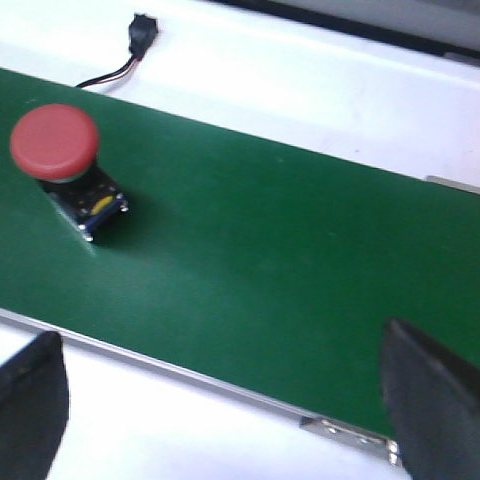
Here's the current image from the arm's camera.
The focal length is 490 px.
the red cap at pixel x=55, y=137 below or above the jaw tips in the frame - above
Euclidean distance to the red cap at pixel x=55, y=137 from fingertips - 14 centimeters
